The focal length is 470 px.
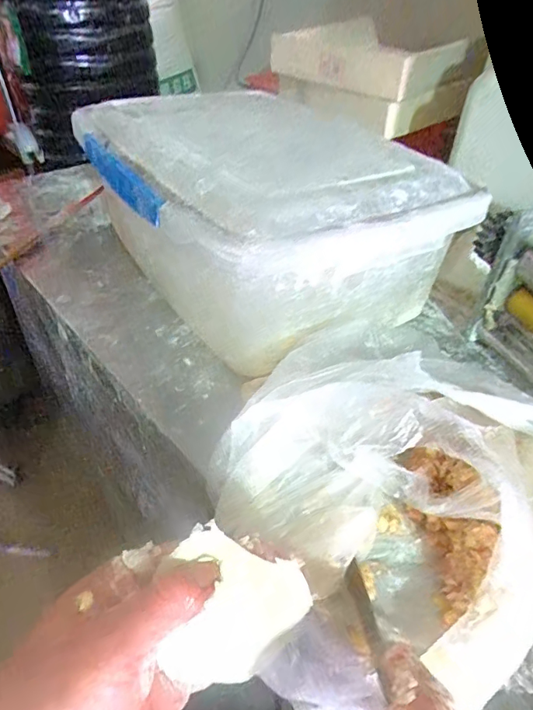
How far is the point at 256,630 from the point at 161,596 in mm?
66

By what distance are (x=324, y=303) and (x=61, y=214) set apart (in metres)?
0.432

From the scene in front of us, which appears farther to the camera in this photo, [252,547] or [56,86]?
[56,86]

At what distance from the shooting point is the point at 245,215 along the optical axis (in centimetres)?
34.0

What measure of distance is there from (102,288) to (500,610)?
0.465 meters

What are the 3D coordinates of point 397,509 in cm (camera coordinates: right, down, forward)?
(9.0, 10.7, 32.4)

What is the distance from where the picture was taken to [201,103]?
0.532 meters

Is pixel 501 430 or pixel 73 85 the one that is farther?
pixel 73 85

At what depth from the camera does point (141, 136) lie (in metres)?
0.462

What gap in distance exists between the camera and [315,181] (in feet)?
1.263

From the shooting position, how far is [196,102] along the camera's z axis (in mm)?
535

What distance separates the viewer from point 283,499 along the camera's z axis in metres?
0.308

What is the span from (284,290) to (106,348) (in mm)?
191

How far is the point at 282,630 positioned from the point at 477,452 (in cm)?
13.7

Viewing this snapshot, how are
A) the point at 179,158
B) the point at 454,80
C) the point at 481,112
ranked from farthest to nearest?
the point at 454,80 > the point at 481,112 > the point at 179,158

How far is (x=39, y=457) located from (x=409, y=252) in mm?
1150

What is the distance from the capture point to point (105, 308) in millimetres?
494

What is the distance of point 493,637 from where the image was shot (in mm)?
251

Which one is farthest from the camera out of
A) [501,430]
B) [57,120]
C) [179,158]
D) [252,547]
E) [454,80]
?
[57,120]

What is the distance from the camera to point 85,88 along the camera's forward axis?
857 mm

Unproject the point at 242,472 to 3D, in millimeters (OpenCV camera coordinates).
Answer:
(-16, 79, 317)

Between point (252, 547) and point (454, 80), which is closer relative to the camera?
point (252, 547)

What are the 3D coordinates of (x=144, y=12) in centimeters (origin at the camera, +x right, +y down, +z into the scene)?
(-20.8, -58.7, 80.7)
